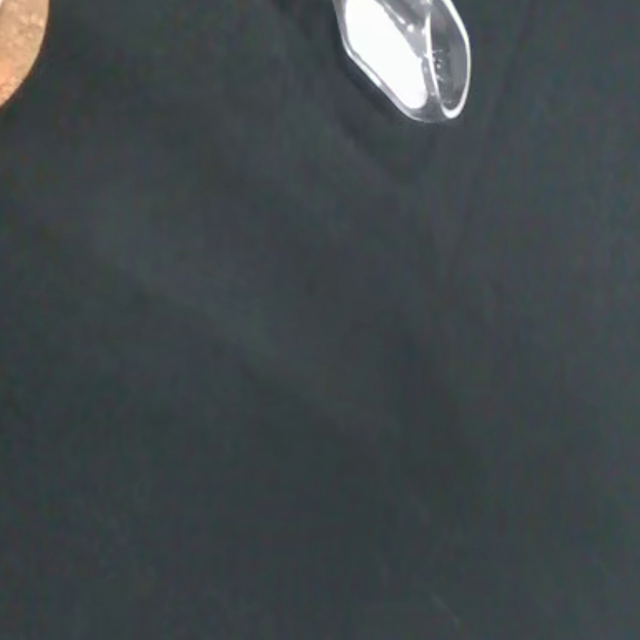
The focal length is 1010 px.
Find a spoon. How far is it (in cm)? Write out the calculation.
Position in the image: (399, 22)
Edges: (344, 45), (452, 1)
Apparent span = √((452 − 344)² + (45 − 1)²) = 117 px
Actual span ≈ 3.8 cm
Distance from the camera = focal length × actual span / apparent span = 1010 × 3.8 / 117 = 32.8 cm
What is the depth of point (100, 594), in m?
0.27
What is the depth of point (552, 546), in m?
0.41
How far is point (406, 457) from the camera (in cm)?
35.1
